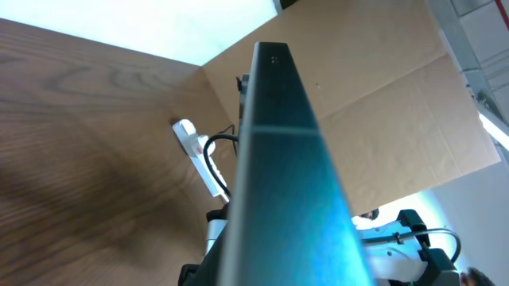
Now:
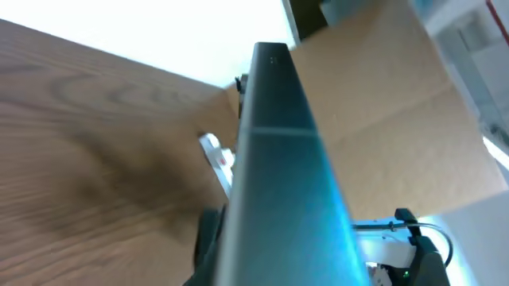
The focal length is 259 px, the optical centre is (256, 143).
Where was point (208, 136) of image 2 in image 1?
[182, 122]
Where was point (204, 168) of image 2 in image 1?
[180, 158]
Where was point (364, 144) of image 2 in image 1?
[354, 121]
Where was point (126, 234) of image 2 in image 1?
[76, 253]
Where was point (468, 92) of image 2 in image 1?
[456, 60]
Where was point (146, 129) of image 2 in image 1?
[102, 121]
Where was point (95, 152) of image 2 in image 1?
[28, 156]
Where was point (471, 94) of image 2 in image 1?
[459, 61]
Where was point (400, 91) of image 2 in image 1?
[391, 62]
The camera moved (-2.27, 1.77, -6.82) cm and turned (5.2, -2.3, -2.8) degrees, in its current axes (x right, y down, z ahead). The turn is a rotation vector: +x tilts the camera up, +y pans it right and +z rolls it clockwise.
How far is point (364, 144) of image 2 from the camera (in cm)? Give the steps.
In image 1: (354, 121)
Lens distortion: small
Corrected for the turn = (354, 121) rotated by (-5.2, 2.3, 2.8) degrees = (366, 150)
Shift in y = 150 - 144 = 6 px, too small to triangulate
Depth ~ 98.9 cm
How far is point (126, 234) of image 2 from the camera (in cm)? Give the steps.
In image 1: (76, 253)
Lens distortion: small
Corrected for the turn = (76, 253) rotated by (-5.2, 2.3, 2.8) degrees = (78, 269)
Shift in x = 78 - 126 = -48 px
Pixels from centre = 78 - 256 = -178 px
Depth = (focal length * move right - pixels from centre * move ahead) / shift = (259 * (-2.27) - (-178) * (-6.82)) / (-48) = (-587.93 - 1213.96) / (-48) = -1801.89 / (-48) = 37.5 cm
